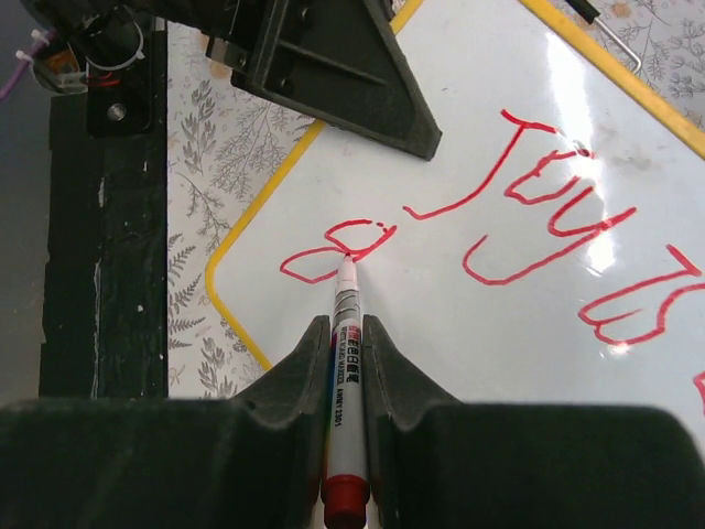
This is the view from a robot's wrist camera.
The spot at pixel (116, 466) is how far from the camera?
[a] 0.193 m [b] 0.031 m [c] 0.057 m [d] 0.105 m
[b] 0.031 m

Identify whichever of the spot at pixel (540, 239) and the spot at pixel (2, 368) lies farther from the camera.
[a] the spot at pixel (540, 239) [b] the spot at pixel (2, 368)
[b] the spot at pixel (2, 368)

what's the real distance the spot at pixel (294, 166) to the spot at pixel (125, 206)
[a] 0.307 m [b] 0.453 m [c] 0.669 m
[a] 0.307 m

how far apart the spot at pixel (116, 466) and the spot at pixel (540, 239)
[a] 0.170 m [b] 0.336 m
[a] 0.170 m

